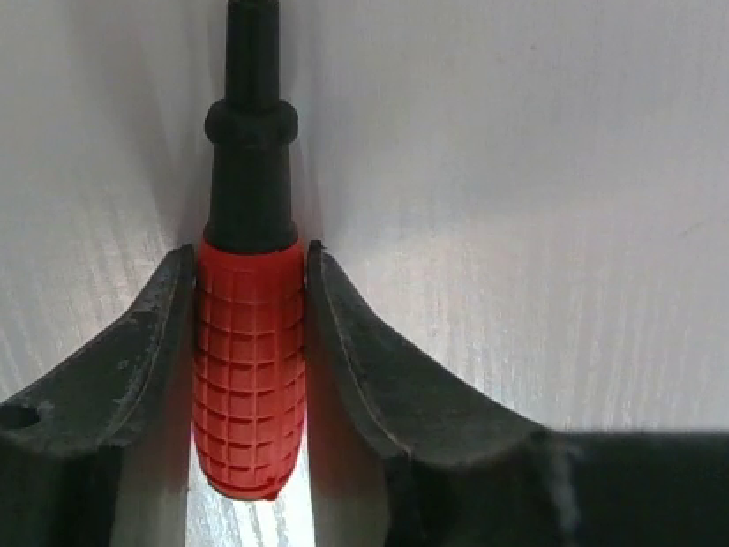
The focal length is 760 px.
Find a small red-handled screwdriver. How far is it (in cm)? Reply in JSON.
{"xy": [251, 274], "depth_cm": 13.3}
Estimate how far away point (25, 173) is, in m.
0.145
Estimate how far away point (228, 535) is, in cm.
18.8
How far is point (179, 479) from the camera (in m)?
0.103
